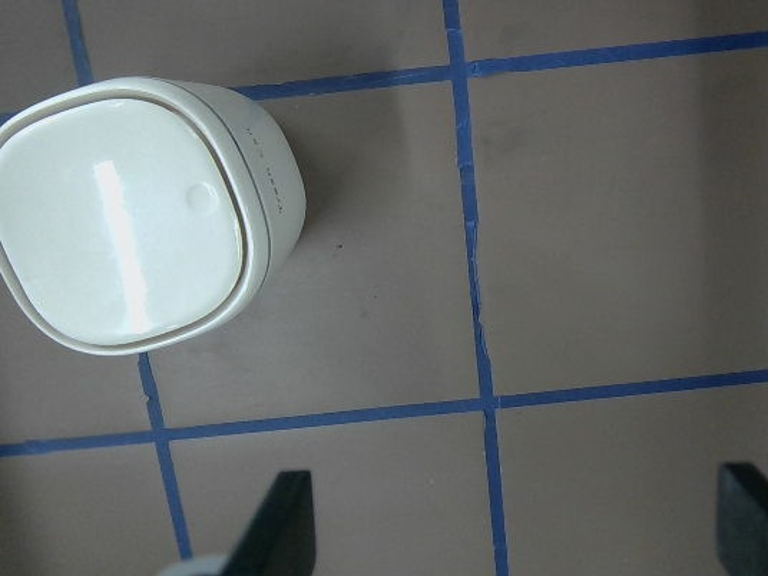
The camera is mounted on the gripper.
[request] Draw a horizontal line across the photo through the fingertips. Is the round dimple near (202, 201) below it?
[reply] No.
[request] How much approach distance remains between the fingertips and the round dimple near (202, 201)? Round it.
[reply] The round dimple near (202, 201) is 6 in ahead.
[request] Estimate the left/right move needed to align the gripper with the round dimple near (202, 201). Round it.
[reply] Looks like 5 in to the left.
